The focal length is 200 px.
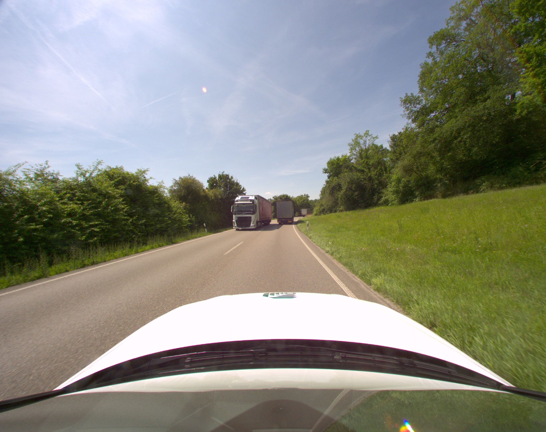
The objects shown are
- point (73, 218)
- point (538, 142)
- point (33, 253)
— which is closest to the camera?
point (33, 253)

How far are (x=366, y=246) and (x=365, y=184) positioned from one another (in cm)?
2921

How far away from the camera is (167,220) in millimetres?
15145

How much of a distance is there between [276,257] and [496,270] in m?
5.65

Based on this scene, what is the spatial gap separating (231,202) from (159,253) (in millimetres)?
26271

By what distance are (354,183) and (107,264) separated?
3498 cm

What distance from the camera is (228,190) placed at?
1286 inches

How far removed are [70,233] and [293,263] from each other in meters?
8.93

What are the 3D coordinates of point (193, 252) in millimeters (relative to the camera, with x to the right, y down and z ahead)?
(-3598, 1623, 8839)

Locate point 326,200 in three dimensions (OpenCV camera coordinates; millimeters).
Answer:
(12887, -3553, 52992)

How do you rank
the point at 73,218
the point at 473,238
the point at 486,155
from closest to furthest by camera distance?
the point at 473,238, the point at 73,218, the point at 486,155

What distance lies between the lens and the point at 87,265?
22.3 feet

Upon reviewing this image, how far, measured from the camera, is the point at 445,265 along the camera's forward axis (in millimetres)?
5237

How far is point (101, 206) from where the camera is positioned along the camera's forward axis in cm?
1016

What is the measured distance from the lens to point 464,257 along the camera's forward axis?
529 centimetres

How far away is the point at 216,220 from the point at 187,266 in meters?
19.4

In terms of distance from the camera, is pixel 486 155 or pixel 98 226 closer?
pixel 98 226

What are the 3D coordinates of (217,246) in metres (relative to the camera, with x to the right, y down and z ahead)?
(-3.10, 1.63, 10.74)

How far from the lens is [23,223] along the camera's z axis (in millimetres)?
6773

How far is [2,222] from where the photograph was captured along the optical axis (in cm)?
649

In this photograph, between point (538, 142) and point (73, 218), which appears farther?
point (538, 142)

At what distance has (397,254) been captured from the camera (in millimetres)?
6968

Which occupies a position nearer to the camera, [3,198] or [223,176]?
[3,198]
